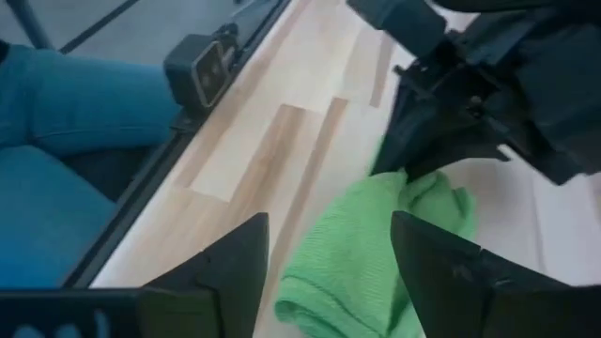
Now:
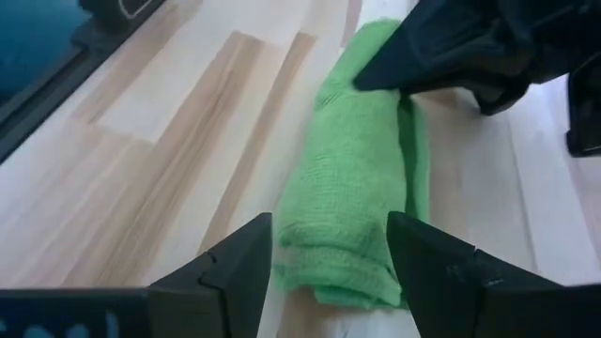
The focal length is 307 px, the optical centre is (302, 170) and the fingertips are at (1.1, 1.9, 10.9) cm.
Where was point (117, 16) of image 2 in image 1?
[199, 107]
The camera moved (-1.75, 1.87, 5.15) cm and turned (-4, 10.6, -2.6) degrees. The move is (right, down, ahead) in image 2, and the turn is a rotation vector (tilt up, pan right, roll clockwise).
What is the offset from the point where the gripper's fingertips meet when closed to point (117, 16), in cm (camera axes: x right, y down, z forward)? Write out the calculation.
Same point in image 1: (199, 107)
Lens distortion: small
Corrected for the turn = (199, 107) rotated by (4, -10.6, 2.6) degrees = (132, 71)
Disparity in y = 71 - 16 = 55 px
Pixels from centre = 71 - 170 = -99 px
Depth = (focal length * move down - pixels from centre * move ahead) / disparity = (307 * 1.87 - (-99) * 5.15) / 55 = (574.09 - (-509.85)) / 55 = 1083.94 / 55 = 19.7 cm
Right of the camera ~ -12.1 cm
Down from the camera ~ -10.1 cm
From the fingertips = (right, down, depth) - fingertips = (-12.1, -10.1, 19.7) - (1.1, 1.9, 10.9) = (-13.2, -12.0, 8.8) cm
Between the fingers? no
